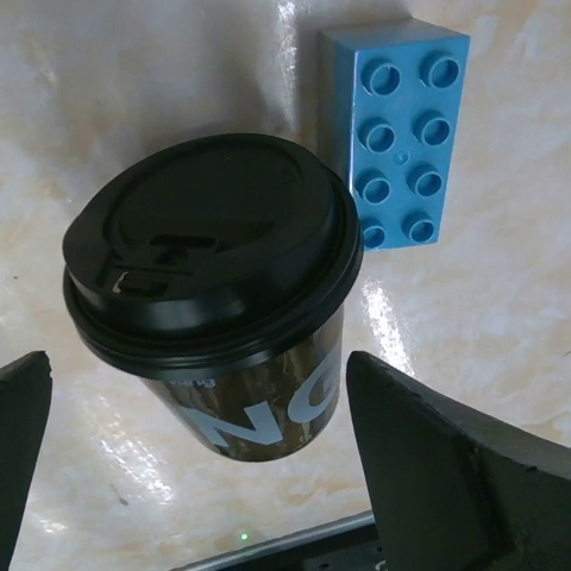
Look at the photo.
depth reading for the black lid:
13.7cm
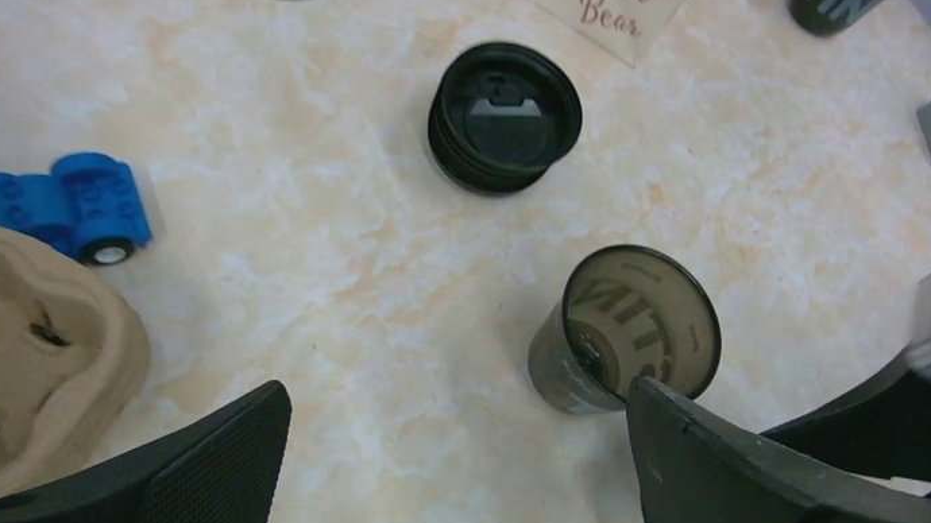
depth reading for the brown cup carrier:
27.6cm
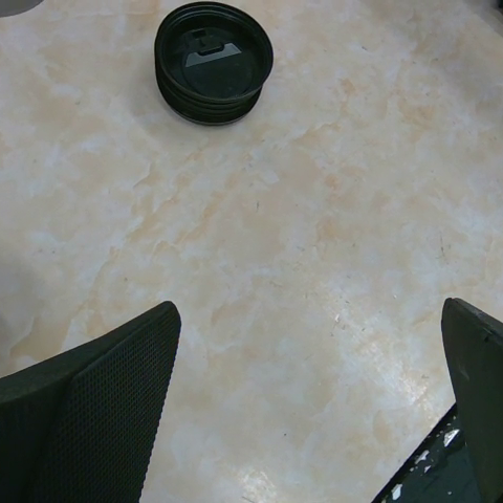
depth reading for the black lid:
37.3cm
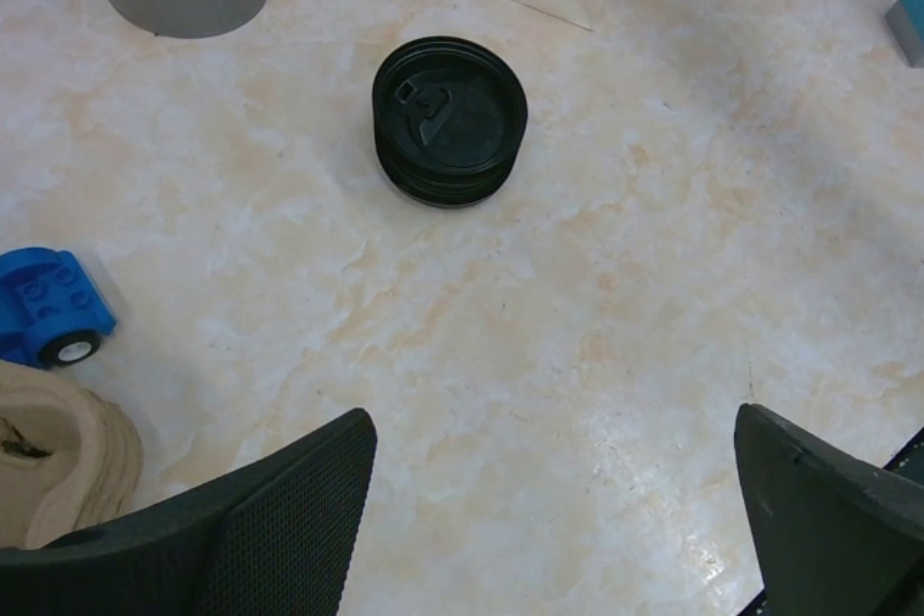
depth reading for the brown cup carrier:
28.1cm
